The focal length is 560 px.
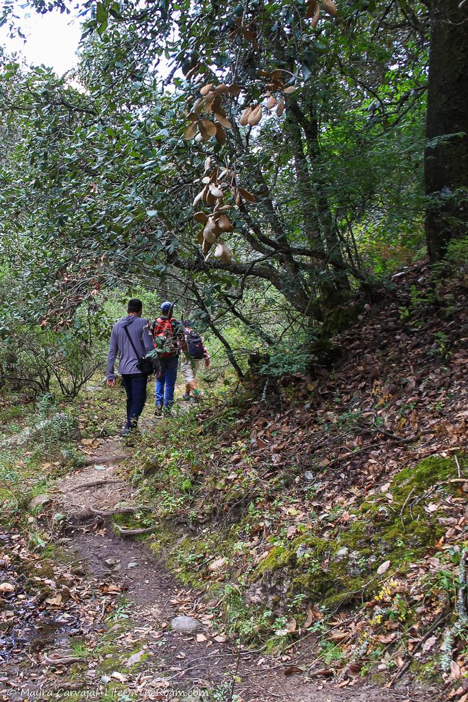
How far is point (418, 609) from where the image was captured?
11.6 ft

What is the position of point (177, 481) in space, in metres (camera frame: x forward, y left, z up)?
(6.80, 0.69, -1.59)

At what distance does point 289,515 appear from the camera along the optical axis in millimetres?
5234

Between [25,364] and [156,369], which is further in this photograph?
[25,364]

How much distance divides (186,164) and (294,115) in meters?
2.05

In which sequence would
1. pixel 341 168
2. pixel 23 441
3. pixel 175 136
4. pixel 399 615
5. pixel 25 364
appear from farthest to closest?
1. pixel 25 364
2. pixel 23 441
3. pixel 341 168
4. pixel 175 136
5. pixel 399 615

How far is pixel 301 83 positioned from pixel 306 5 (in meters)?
2.50

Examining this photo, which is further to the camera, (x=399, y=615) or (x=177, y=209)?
(x=177, y=209)

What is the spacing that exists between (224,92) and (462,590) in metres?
3.06

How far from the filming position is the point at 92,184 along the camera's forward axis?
6.48 m

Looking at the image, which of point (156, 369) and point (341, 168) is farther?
point (156, 369)

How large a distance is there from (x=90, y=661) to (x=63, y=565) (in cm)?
165

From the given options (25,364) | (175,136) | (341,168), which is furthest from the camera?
(25,364)

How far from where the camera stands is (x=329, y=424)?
6066 mm

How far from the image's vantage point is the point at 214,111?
220 cm

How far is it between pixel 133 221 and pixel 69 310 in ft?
5.33

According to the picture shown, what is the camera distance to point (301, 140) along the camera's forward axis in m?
7.16

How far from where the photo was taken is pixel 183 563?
5.67m

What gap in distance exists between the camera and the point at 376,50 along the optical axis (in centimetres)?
778

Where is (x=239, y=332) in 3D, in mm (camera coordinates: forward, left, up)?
(7660, -75, 249)

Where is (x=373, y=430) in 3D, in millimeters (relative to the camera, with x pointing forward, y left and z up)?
(5500, -1367, -785)

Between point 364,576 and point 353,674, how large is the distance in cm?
75

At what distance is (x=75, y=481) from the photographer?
7.82m
